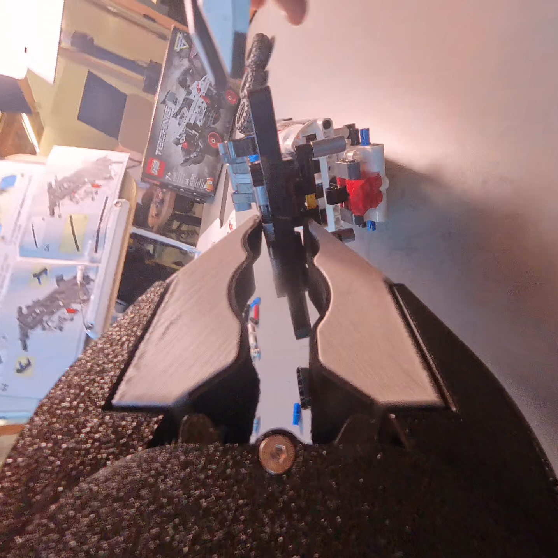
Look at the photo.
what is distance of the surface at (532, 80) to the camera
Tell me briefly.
Somewhere near 13.2 centimeters.
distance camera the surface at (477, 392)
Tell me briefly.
Depth: 6.7 centimeters.
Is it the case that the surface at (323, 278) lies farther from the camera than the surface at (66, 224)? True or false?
false
